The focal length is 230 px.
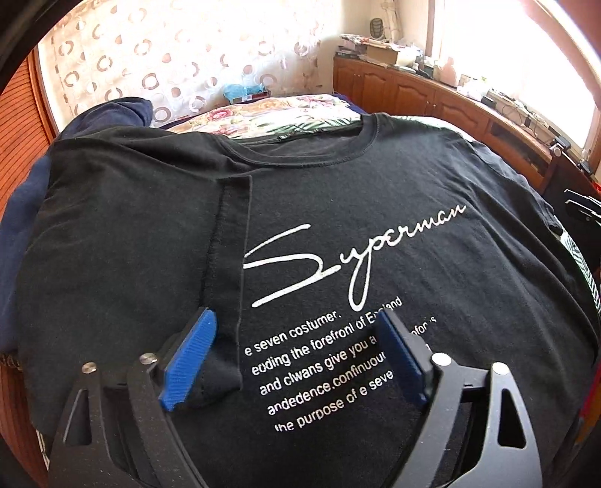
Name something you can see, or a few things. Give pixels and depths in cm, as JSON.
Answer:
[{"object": "black T-shirt", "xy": [376, 180], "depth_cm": 18.6}, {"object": "navy garment", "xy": [124, 109], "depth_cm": 15.4}]

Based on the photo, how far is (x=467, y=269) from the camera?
0.129 m

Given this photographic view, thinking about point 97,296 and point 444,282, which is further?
point 444,282

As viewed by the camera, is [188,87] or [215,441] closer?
[215,441]

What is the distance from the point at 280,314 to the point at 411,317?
7.2 cm

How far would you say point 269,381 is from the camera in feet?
0.315

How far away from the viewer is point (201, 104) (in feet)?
4.657

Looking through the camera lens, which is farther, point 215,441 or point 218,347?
point 218,347

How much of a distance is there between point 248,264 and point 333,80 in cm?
219.8

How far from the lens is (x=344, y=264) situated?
135 mm

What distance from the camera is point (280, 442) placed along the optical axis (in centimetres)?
7.7

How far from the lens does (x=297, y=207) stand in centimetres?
16.4

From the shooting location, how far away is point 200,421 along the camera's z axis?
0.079m

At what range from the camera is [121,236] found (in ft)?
0.362

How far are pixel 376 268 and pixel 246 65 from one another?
1917 mm

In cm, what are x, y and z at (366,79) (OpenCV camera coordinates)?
(54.7, -131.4, 133.9)

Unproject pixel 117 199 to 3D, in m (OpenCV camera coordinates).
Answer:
(-0.116, -0.035, 0.117)

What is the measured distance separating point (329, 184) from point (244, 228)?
0.078 m
